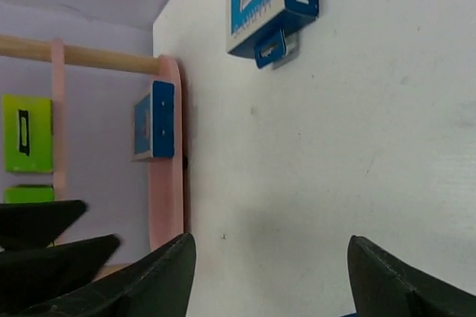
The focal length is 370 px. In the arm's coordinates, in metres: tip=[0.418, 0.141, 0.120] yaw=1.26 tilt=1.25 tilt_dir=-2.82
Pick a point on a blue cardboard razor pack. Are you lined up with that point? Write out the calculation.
Blue cardboard razor pack: pixel (272, 1)
Where the gripper would land, going straight down: (444, 225)
Gap right in the image ≈ -0.131 m
Gap up in the image ≈ 0.174 m
Image right, in the arm's axes = (cos(yaw), sin(yaw)) = (cos(1.26), sin(1.26)) = (0.306, 0.952)
Image up, in the arm's axes = (-sin(yaw), cos(yaw)) = (-0.952, 0.306)
Move = gap right × image right + gap up × image up = -0.131 × (0.306, 0.952) + 0.174 × (-0.952, 0.306) = (-0.206, -0.071) m
Target = tip + move = (0.418, 0.141) + (-0.206, -0.071) = (0.212, 0.070) m
Length of the move = √((-0.206)² + (-0.071)²) = 0.218 m
Lined up (within 0.02 m)? 0.218 ≥ 0.02, so no
